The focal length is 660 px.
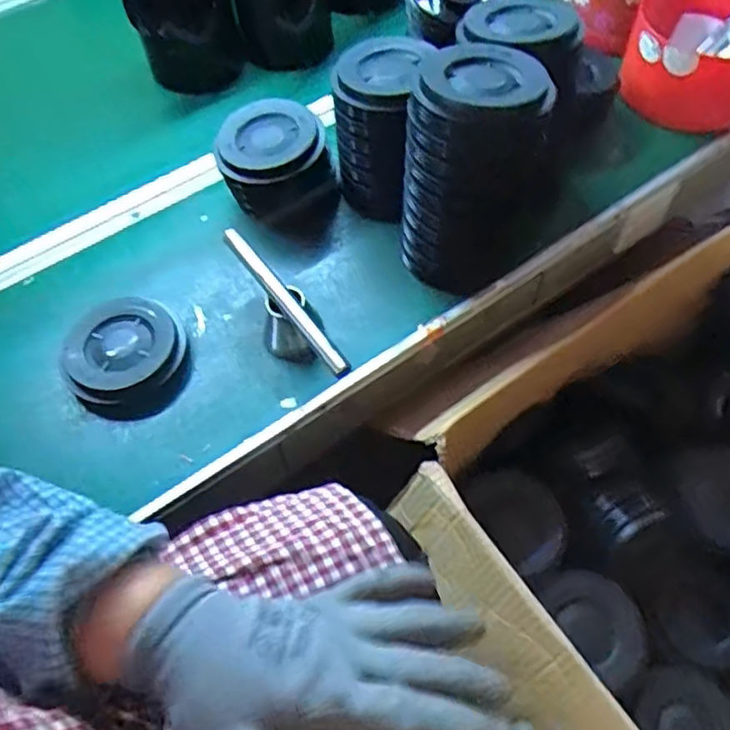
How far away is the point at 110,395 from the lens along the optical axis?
2.016ft

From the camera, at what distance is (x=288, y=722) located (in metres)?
0.288

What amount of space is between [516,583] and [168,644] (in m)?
0.348

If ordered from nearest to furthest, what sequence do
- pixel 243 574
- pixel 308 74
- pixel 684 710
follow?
1. pixel 243 574
2. pixel 684 710
3. pixel 308 74

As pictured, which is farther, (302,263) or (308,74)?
(308,74)

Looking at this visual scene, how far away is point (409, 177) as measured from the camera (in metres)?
0.658

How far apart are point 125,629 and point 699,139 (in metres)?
0.847

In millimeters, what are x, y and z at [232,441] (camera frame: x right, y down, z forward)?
(-121, 70, 603)

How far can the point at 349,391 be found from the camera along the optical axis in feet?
2.111

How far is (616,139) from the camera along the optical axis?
2.655 ft

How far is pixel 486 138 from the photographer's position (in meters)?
0.586

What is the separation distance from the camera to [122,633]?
1.009ft

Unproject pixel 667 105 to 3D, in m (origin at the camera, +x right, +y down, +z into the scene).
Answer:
(0.363, -0.312, 0.789)

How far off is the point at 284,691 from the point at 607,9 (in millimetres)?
902

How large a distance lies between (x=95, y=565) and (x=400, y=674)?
151 millimetres

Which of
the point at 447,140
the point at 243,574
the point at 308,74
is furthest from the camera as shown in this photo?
the point at 308,74

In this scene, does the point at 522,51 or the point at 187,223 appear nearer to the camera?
the point at 522,51

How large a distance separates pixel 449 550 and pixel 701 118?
0.608 m

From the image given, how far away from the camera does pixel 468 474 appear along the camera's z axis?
0.765 m

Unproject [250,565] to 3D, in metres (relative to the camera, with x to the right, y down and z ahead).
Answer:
(-0.076, 0.132, 0.433)

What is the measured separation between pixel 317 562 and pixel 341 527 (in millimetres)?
31

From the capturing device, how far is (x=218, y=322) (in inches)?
27.11
